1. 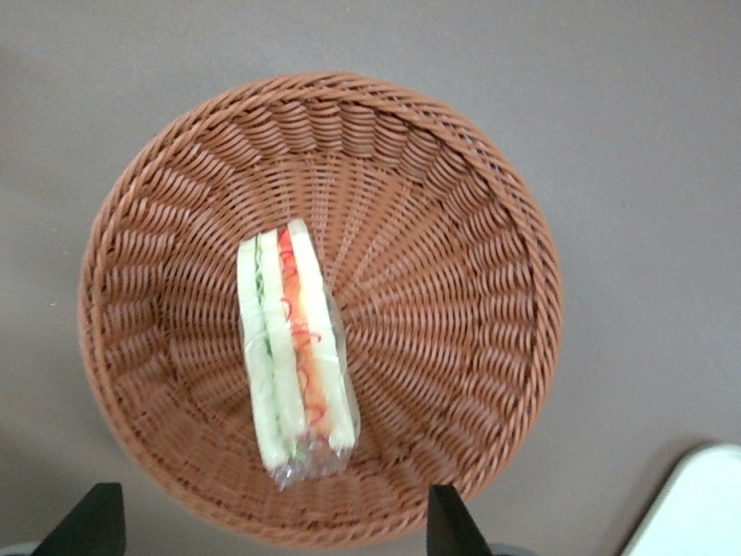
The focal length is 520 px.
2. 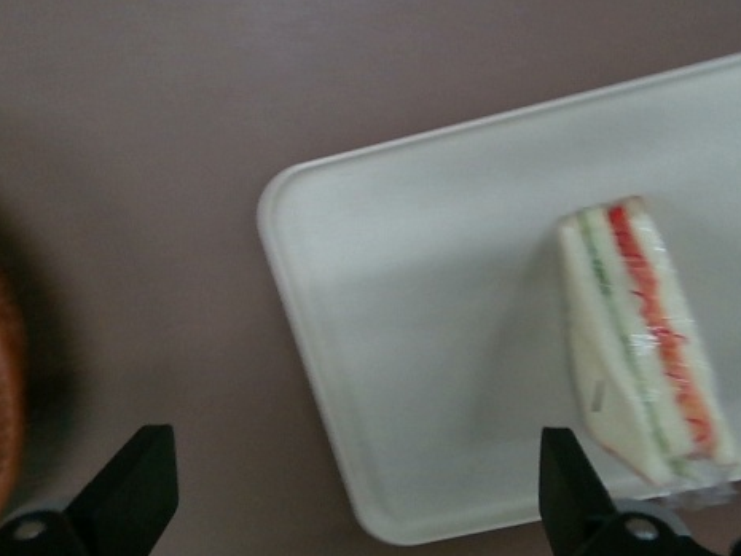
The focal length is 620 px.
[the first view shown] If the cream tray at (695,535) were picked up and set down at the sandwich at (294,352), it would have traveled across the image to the left.
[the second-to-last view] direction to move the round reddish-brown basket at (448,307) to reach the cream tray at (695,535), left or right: right
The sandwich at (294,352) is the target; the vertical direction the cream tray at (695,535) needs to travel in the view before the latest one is up.
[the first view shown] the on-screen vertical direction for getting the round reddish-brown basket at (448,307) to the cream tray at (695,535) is down
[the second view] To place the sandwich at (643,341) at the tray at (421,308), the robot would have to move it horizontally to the left in the image.
